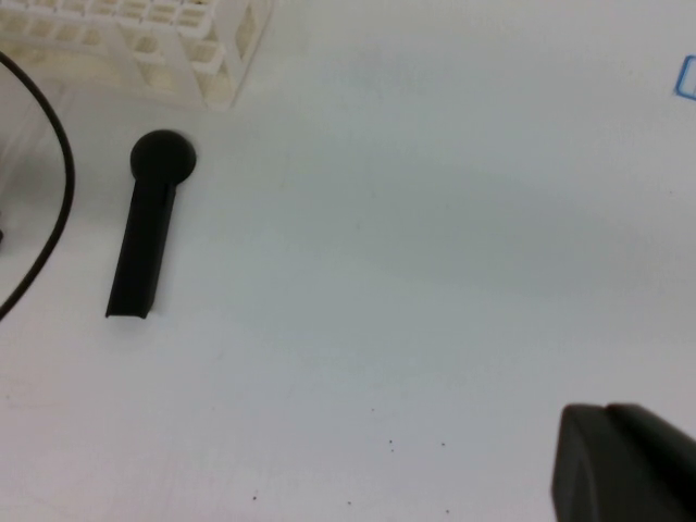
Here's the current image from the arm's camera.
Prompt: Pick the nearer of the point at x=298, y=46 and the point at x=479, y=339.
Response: The point at x=479, y=339 sits closer.

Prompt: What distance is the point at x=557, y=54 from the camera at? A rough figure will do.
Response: That's 48 cm.

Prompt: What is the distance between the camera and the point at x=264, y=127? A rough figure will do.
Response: 47 cm or so.

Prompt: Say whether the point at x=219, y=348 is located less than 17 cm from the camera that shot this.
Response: Nope.

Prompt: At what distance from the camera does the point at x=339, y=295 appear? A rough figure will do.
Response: It's about 41 cm away.

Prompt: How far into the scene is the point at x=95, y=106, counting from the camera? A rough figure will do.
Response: That's 48 cm.

